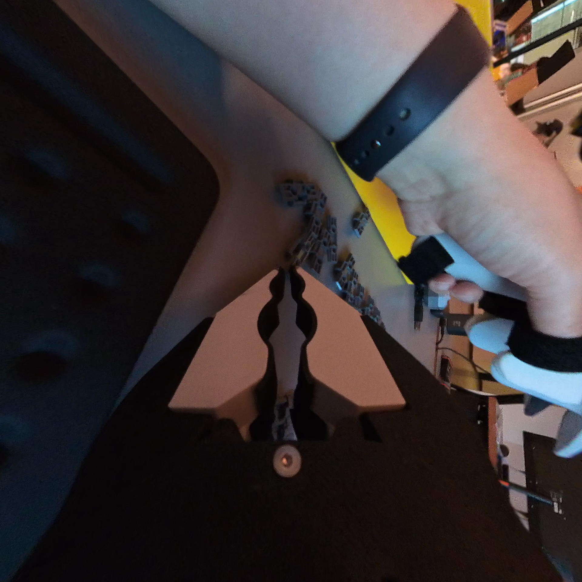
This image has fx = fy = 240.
### In this picture, how far from the camera is the black wristband seen at [406, 116]? Round it. Don't use digits.
Four inches

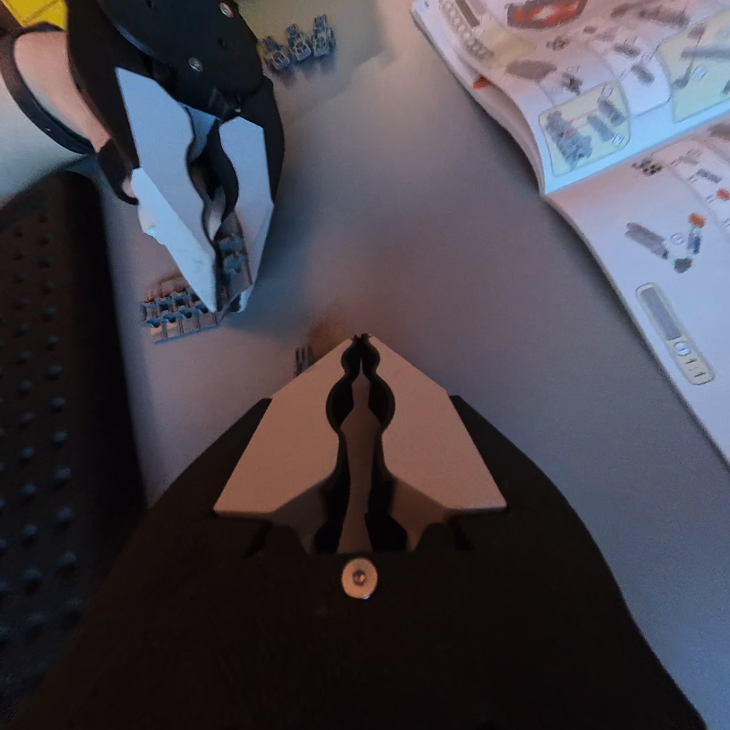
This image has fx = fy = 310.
### In this picture, how far from the camera is the spot at [12, 108]? Round it. Don't use digits.
Eight inches

